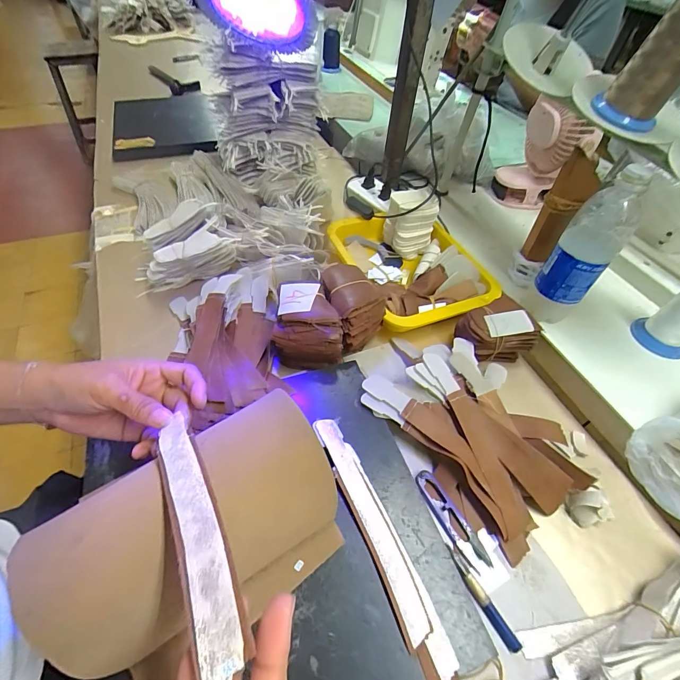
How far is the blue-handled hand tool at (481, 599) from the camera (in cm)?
32.0
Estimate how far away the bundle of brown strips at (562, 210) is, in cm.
46.9
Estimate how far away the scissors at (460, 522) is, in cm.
36.0
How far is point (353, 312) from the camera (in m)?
0.45
